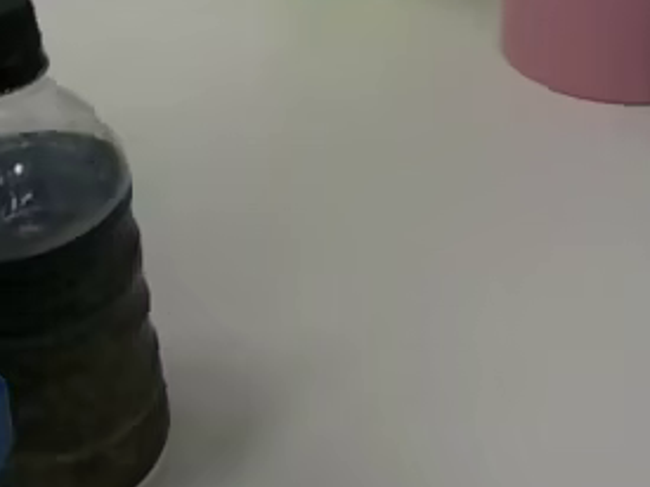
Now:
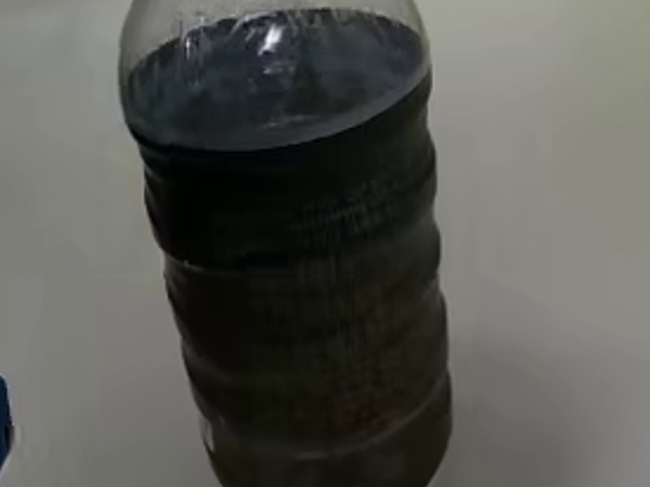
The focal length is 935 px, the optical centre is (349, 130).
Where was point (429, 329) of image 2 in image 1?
[144, 358]
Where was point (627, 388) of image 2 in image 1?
[299, 376]
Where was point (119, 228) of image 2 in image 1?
out of view
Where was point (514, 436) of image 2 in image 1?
[217, 422]
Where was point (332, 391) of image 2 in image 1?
[75, 412]
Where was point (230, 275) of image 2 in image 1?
out of view
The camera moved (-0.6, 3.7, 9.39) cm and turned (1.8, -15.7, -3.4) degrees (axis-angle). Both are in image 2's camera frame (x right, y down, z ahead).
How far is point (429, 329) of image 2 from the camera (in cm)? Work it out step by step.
In image 1: (144, 358)
Lens distortion: small
With the camera's turn undone = (144, 358) rotated by (-1.8, 15.7, 3.4) degrees = (389, 379)
Parallax in y = 379 − 329 = 50 px
Pixels from centre = 379 − 130 = 249 px
Depth = (focal length × move down − pixels from centre × move ahead) ÷ parallax = (935 × 3.7 − 249 × 9.39) ÷ 50 = (3459.5 − 2338.11) ÷ 50 = 1121.39 ÷ 50 = 22.4 cm
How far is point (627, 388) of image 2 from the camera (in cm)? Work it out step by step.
In image 1: (299, 376)
Lens distortion: small
With the camera's turn undone = (299, 376) rotated by (-1.8, 15.7, 3.4) degrees = (543, 418)
Parallax in x = 543 − 627 = -84 px
Pixels from centre = 543 − 349 = 194 px
Depth = (focal length × move right − pixels from centre × move ahead) ÷ parallax = (935 × (-0.6) − 194 × 9.39) ÷ (-84) = (-561 − 1821.66) ÷ (-84) = -2382.66 ÷ (-84) = 28.4 cm
